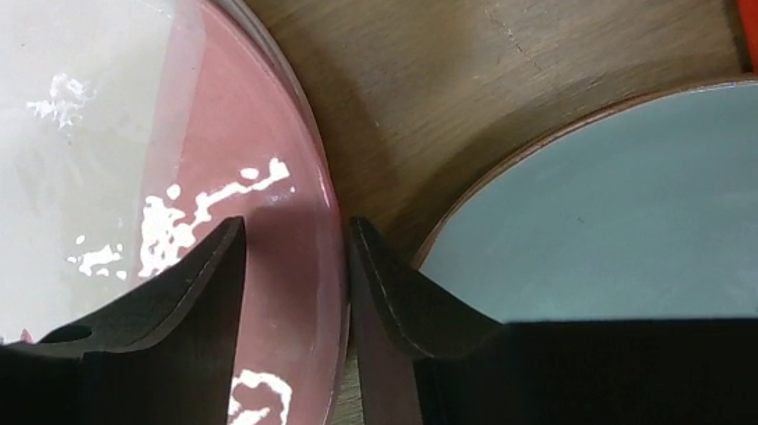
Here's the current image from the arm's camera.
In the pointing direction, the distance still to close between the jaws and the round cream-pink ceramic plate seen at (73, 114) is 5.2cm.
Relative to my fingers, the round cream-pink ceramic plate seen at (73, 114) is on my left.
